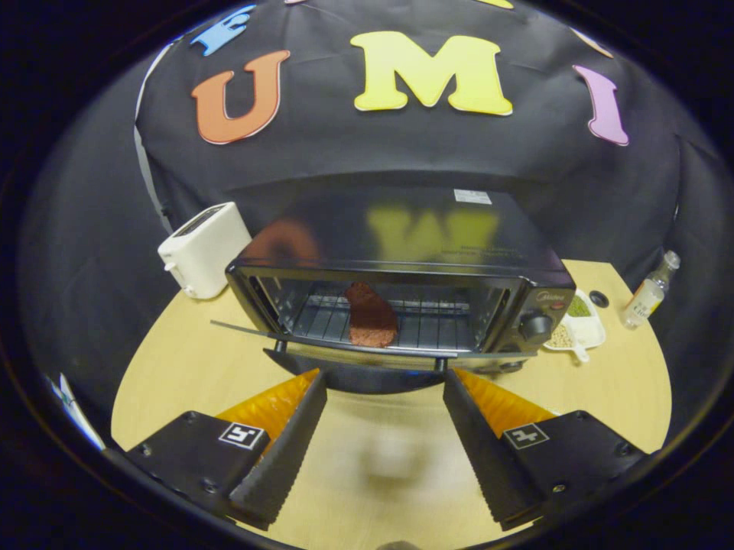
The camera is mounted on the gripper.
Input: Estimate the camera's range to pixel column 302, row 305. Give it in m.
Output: Roughly 0.350 m.
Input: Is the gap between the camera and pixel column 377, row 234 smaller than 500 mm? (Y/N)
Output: Y.
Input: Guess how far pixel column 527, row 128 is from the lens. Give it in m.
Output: Roughly 0.367 m.
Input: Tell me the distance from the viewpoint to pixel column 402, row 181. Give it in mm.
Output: Roughly 519 mm.
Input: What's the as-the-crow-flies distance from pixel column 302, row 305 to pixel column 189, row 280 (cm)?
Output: Roughly 29.4 cm.
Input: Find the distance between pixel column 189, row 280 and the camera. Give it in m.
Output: Roughly 0.421 m.
